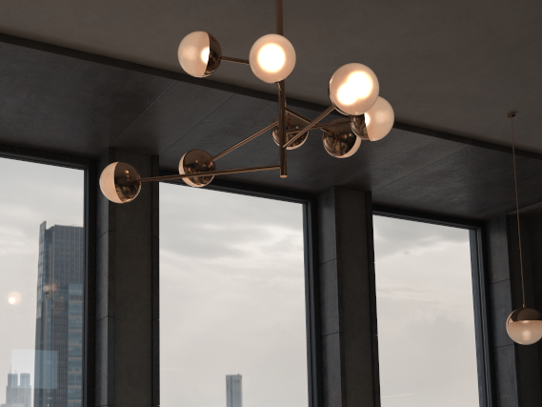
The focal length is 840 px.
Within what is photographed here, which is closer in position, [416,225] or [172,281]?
[172,281]

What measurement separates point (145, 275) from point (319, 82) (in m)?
1.81

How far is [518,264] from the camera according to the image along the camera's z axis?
7.83 m

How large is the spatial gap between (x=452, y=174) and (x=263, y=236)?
157 centimetres

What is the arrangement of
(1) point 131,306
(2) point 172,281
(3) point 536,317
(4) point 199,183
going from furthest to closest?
(2) point 172,281 → (1) point 131,306 → (3) point 536,317 → (4) point 199,183

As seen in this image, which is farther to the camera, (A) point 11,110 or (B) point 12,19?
(A) point 11,110

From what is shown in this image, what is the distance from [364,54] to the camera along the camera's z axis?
492cm

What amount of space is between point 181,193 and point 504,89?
248 cm

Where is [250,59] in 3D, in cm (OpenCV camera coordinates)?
(-8, -57, 351)

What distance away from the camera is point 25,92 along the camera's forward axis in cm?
513

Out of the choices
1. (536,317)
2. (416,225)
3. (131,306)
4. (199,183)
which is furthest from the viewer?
(416,225)

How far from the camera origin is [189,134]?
5.82 meters

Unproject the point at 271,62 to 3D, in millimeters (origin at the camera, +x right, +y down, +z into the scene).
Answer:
(-2, -549, 3455)

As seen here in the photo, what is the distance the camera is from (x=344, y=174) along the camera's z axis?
6695 millimetres

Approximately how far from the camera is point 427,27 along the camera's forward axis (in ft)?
15.2

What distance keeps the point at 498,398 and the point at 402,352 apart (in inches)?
43.7

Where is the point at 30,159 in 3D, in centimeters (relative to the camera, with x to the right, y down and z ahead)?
(-169, -30, 598)

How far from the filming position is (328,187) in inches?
275

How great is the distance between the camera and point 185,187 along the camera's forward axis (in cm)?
656

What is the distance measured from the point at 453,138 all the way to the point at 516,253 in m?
2.22

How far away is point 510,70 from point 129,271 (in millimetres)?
2774

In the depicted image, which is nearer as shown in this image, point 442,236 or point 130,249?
point 130,249

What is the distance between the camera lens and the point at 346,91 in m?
3.17
